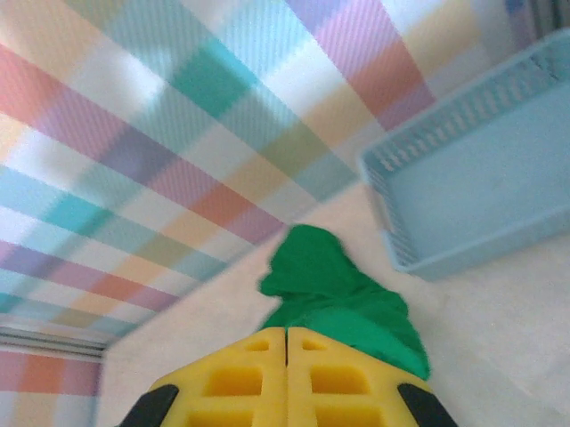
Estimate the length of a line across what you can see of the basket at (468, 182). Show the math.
Physical span ≈ 21.6 cm
Edges: (459, 90), (518, 248)
Span in pixels = √((518 - 459)² + (248 - 90)²) = 169 px
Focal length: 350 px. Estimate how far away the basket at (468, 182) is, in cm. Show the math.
Distance = focal length × physical span / span in pixels = 350 × 21.6 / 169 = 44.7 cm
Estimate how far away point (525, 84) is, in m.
0.457
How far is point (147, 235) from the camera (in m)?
0.671
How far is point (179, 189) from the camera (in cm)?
60.0
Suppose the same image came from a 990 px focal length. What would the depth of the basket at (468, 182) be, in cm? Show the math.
Distance = focal length × physical span / span in pixels = 990 × 21.6 / 169 = 126.5 cm
